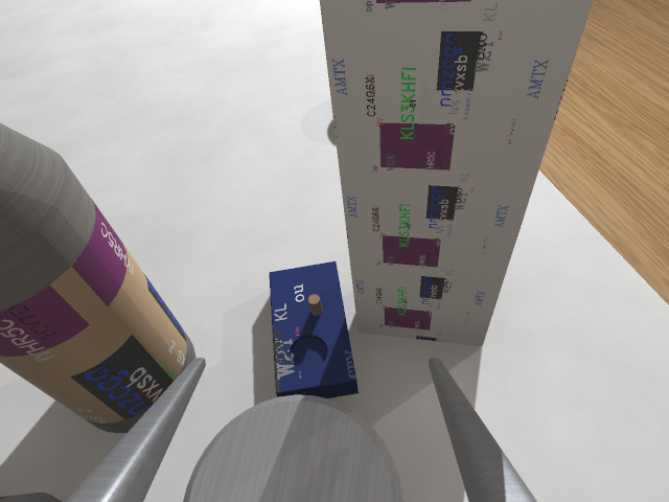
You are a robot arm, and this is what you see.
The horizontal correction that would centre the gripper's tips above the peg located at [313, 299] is 5.1cm.
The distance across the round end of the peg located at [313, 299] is 0.6cm.
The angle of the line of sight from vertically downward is 39°.
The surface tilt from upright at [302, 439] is 90°.
